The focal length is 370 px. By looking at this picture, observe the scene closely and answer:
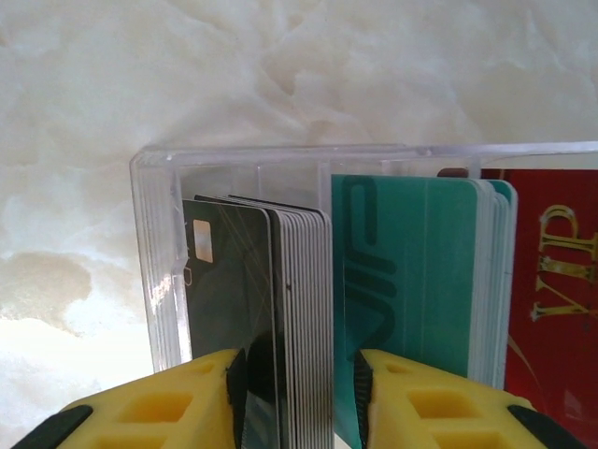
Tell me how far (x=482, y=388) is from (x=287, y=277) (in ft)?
0.14

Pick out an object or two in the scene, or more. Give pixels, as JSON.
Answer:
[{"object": "clear tray", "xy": [153, 271]}]

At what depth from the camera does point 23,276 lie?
119 millimetres

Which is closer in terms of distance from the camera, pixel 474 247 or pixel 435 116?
pixel 474 247

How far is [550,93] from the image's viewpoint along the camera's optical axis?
14.5 cm

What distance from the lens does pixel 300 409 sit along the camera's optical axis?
0.08 metres

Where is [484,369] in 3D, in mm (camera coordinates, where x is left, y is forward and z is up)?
(-37, 73, -28)

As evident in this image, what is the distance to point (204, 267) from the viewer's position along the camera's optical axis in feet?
0.34

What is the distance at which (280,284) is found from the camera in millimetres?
75

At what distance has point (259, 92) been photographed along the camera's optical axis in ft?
0.41

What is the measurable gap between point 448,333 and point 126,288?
0.341 feet

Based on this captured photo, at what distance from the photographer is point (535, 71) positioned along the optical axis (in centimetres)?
14.2

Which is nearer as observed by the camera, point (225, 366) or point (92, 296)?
point (225, 366)

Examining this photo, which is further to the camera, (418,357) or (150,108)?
(150,108)

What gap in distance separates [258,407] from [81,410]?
0.04 meters

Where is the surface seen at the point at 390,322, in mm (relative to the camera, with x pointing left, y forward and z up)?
(-21, 85, -22)

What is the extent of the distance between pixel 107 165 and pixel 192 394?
83mm

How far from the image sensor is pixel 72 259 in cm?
12.1
